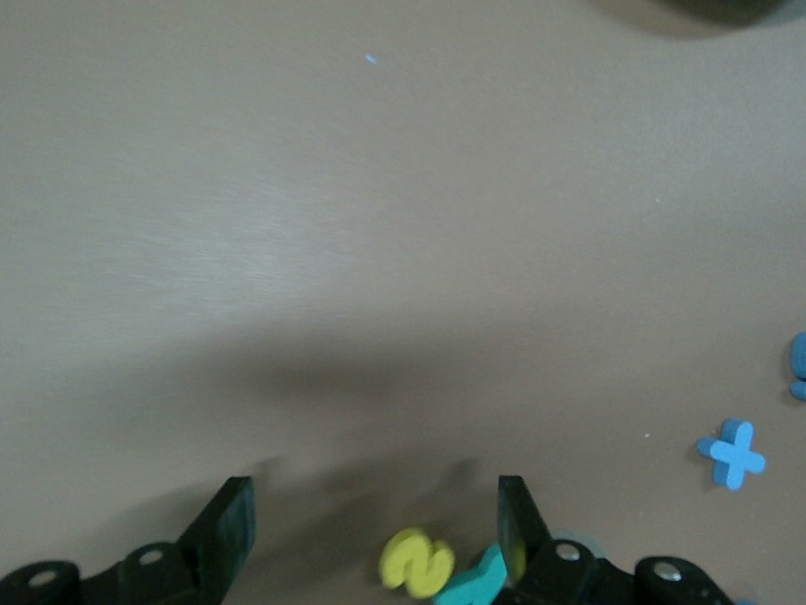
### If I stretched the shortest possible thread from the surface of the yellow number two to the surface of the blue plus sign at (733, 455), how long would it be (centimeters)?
11.9

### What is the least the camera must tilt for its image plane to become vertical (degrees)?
77

